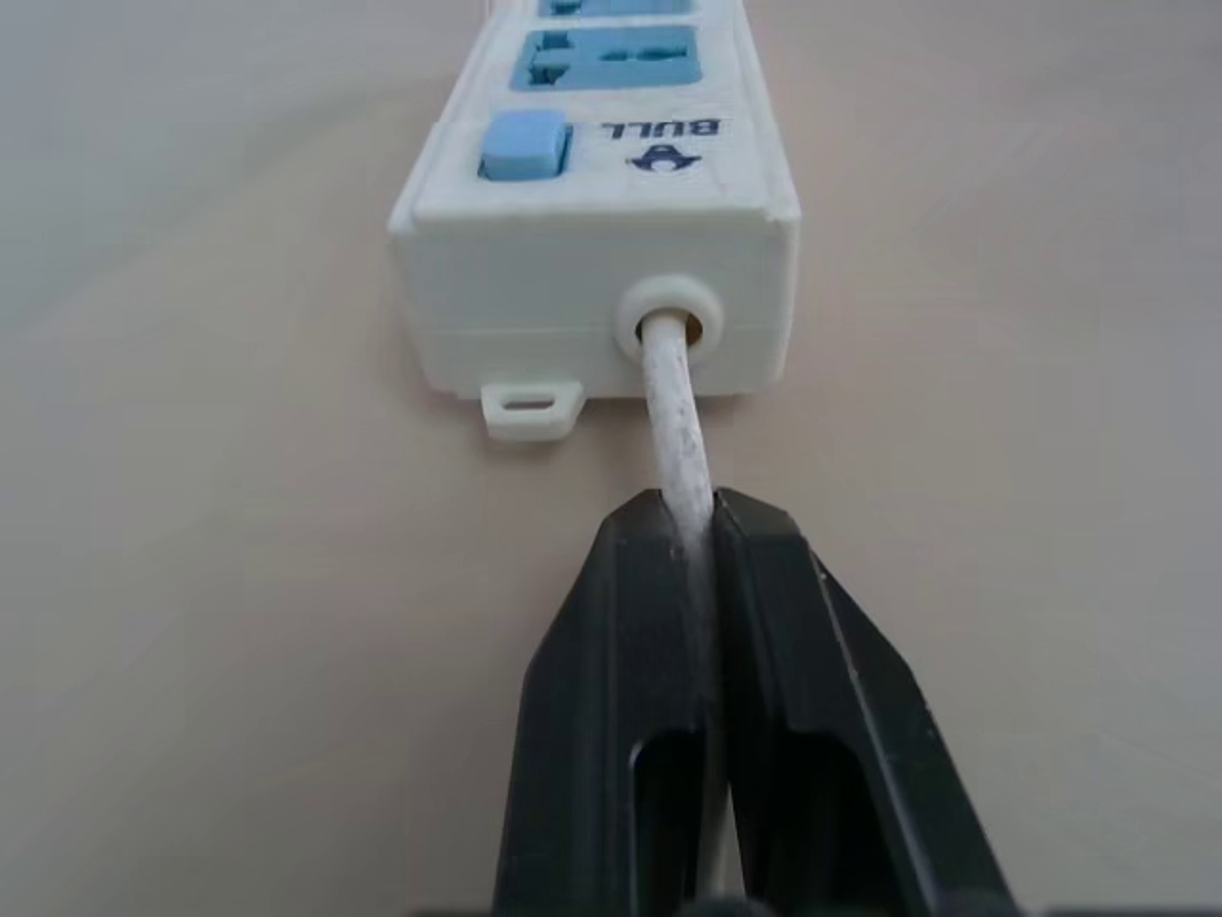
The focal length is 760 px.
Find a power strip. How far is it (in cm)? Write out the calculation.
Location: (600, 182)
Endpoints: (397, 251), (785, 158)
Span in pixels = √((785 − 397)² + (251 − 158)²) = 399 px
Actual span ≈ 6.1 cm
Depth = focal length × actual span ÷ span in pixels = 760 × 6.1 ÷ 399 = 11.6 cm
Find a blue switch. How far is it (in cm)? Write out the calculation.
Location: (524, 142)
Endpoints: (484, 145), (568, 145)
Span in pixels = 568 − 484 = 84 px
Actual span ≈ 1.3 cm
Depth = focal length × actual span ÷ span in pixels = 760 × 1.3 ÷ 84 = 11.8 cm
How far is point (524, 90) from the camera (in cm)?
13.8
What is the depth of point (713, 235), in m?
0.107
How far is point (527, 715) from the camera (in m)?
0.062
